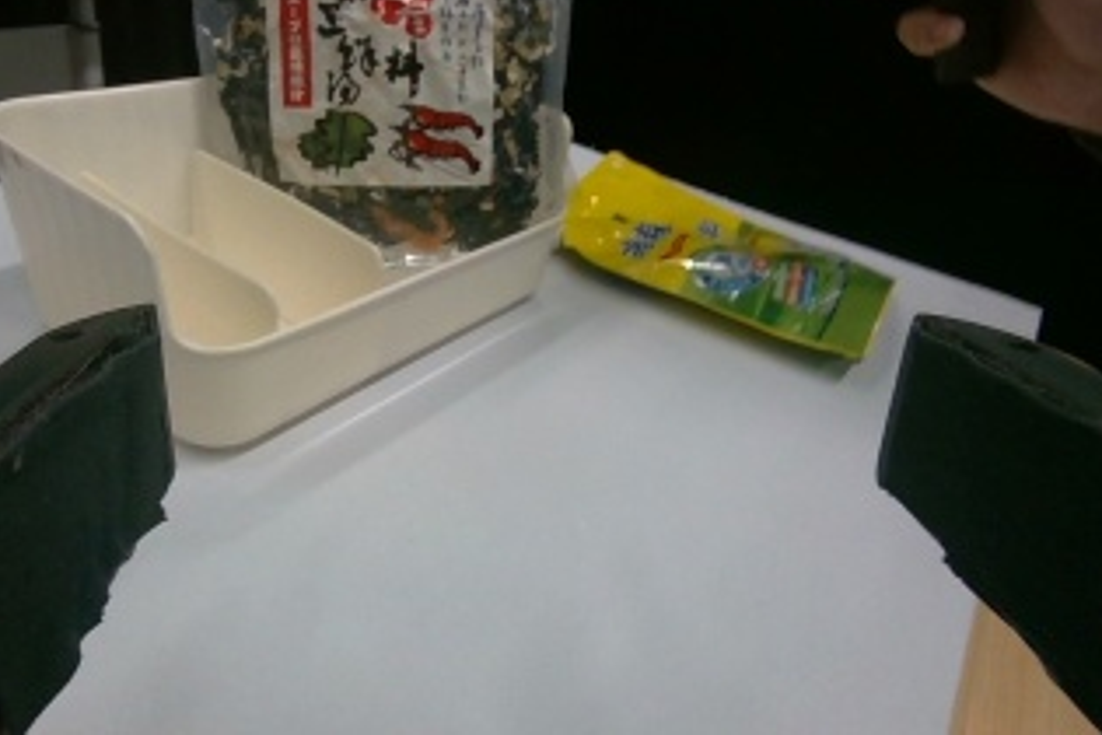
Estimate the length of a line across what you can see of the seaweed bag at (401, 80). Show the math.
Actual size: about 15.5 cm
Edge pixels: (215, 80), (561, 80)
Size in pixels = 561 - 215 = 346 px
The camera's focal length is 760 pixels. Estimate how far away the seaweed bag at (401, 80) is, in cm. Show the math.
Distance = focal length * actual size / size in pixels = 760 * 15.5 / 346 = 34.0 cm
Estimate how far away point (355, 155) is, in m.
0.344
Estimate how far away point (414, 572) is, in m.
0.240
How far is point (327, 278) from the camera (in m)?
0.313
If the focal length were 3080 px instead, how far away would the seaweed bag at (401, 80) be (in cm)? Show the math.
Distance = focal length * actual size / size in pixels = 3080 * 15.5 / 346 = 138.0 cm
